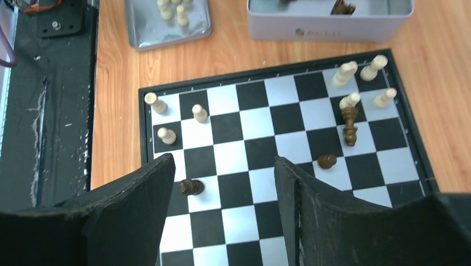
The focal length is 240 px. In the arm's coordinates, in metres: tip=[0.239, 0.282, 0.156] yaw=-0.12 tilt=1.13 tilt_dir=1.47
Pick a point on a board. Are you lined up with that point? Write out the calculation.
Board: at (270, 105)
Going straight down, the gripper lands at: (232, 175)
Gap right in the picture ≈ 0.046 m
Gap up in the picture ≈ 0.081 m
Picture right, in the arm's axes = (cos(yaw), sin(yaw)) = (cos(-0.12), sin(-0.12)) = (0.993, -0.120)
Picture up, in the arm's axes = (-sin(yaw), cos(yaw)) = (0.120, 0.993)
Move = gap right × picture right + gap up × picture up = 0.046 × (0.993, -0.120) + 0.081 × (0.120, 0.993) = (0.055, 0.075) m
Target = tip + move = (0.239, 0.282) + (0.055, 0.075) = (0.294, 0.357) m
Distance to move = √(0.055² + 0.075²) = 0.093 m
Lined up (within 0.02 m)? 0.093 ≥ 0.02, so no
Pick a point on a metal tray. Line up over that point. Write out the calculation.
Metal tray: at (154, 32)
Going straight down, the gripper lands at: (232, 175)
Gap right in the picture ≈ -0.113 m
Gap up in the picture ≈ 0.203 m
Picture right, in the arm's axes = (cos(yaw), sin(yaw)) = (cos(-0.12), sin(-0.12)) = (0.993, -0.120)
Picture up, in the arm's axes = (-sin(yaw), cos(yaw)) = (0.120, 0.993)
Move = gap right × picture right + gap up × picture up = -0.113 × (0.993, -0.120) + 0.203 × (0.120, 0.993) = (-0.088, 0.215) m
Target = tip + move = (0.239, 0.282) + (-0.088, 0.215) = (0.151, 0.497) m
Distance to move = √((-0.088)² + 0.215²) = 0.232 m
Lined up already (within 0.02 m)? 0.232 ≥ 0.02, so no
